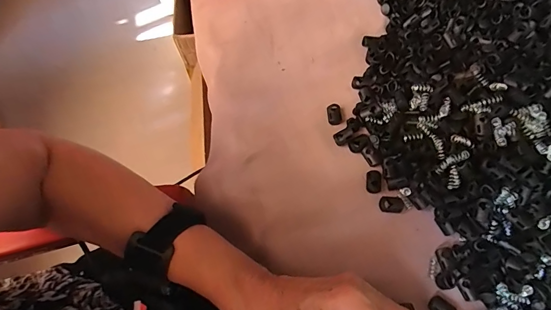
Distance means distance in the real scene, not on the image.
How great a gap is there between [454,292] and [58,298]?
0.344 meters

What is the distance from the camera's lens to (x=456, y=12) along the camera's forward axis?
0.371 metres

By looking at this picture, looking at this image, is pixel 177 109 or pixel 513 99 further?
pixel 177 109

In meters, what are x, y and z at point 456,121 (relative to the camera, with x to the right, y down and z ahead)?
(0.157, -0.029, 0.312)

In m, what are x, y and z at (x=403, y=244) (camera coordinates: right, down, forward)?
(0.112, 0.078, 0.314)

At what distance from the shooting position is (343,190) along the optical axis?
0.334 meters

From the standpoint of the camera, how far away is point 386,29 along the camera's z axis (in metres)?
0.406

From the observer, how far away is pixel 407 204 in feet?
1.077

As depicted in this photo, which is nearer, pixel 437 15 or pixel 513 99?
pixel 513 99

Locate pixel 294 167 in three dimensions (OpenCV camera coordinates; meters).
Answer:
(0.018, 0.012, 0.343)

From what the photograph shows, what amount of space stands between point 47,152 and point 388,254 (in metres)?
0.297

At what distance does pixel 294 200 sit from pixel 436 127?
0.145 meters

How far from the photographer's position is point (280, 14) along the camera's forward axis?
39.8 centimetres

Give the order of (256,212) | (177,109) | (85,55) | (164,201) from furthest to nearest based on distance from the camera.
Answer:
(85,55), (177,109), (256,212), (164,201)

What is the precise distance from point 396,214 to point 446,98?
4.48 inches

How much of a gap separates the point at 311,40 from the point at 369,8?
0.076 m

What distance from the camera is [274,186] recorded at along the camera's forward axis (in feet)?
1.099

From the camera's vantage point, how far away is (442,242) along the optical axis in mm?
316

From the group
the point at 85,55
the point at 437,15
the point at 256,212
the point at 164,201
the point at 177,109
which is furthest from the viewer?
the point at 85,55

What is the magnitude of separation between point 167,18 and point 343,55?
0.836 m

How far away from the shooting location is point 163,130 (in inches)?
37.34

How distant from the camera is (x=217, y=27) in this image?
15.85 inches

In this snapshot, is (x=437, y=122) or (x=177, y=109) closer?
(x=437, y=122)
